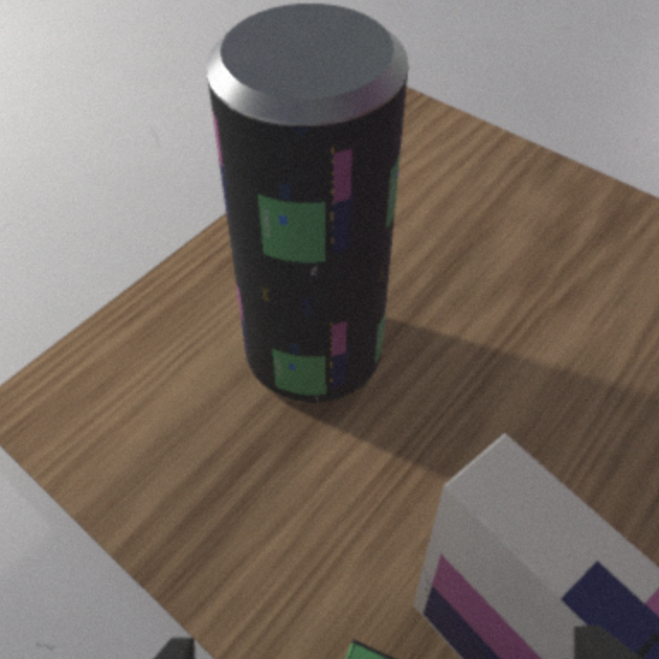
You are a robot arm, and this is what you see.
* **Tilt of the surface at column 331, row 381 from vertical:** 0 degrees
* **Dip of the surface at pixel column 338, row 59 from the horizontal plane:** 0 degrees
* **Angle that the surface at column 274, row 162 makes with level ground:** 90 degrees
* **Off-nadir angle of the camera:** 37 degrees
